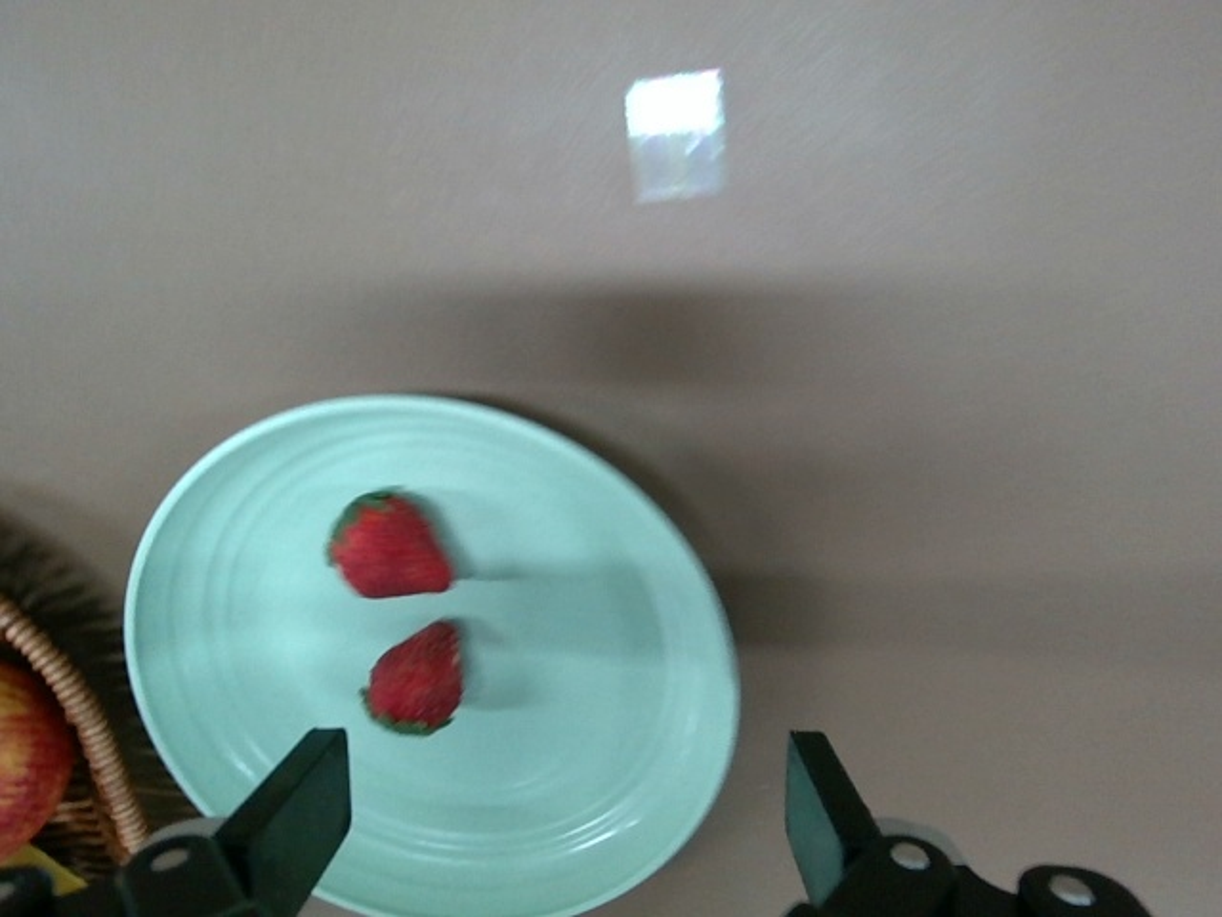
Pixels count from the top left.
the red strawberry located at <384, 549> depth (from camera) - 22.3 cm
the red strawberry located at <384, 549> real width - 3.0 cm
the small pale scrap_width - 2.5 cm
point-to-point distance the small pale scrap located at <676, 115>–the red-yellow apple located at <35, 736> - 27.3 cm
